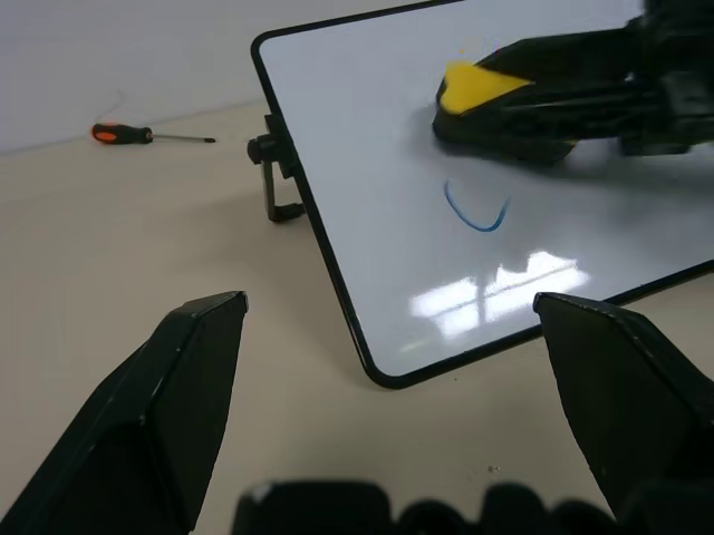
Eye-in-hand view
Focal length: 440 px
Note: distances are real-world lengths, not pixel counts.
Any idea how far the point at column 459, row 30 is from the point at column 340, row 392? The point at column 459, row 30 and the point at column 340, row 392 sit about 8.6 inches from each other.
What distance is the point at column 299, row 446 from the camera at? From the viewpoint of this photo, the point at column 299, row 446 is 7.1 inches away.
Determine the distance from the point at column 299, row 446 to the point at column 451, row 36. Measured point to point, the point at column 299, row 446 and the point at column 451, row 36 are 9.4 inches apart.
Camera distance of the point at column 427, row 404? The point at column 427, row 404 is at a depth of 7.4 inches.
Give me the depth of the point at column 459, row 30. From the lens, the point at column 459, row 30 is about 10.2 inches away.
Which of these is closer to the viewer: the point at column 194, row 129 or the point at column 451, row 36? Measured from the camera, the closer of the point at column 194, row 129 and the point at column 451, row 36 is the point at column 451, row 36.
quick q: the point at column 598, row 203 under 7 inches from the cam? no
